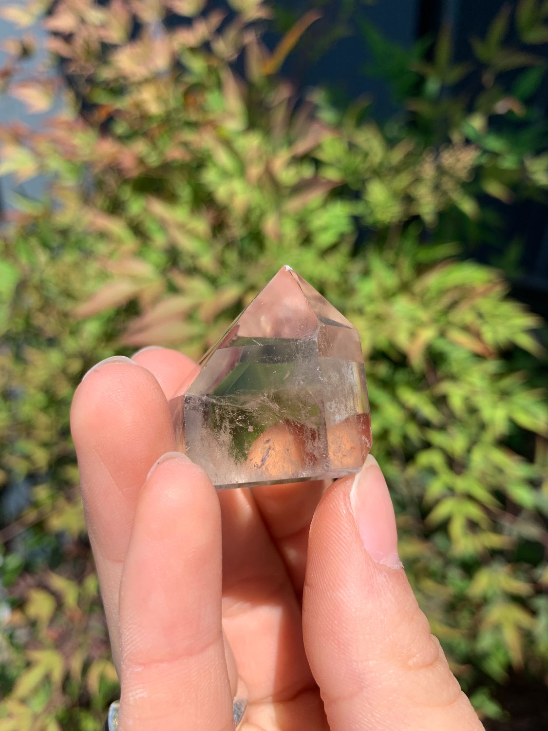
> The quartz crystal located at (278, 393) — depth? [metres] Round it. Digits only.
0.10
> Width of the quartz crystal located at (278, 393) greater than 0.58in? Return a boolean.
True
